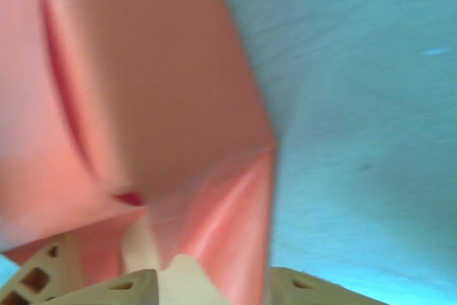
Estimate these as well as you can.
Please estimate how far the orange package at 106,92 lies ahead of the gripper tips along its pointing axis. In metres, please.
About 0.023m
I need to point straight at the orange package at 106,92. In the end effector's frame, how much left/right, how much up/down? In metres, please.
Left 0.030m and up 0.049m
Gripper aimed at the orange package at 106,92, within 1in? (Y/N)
N
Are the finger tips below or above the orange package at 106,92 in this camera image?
Below
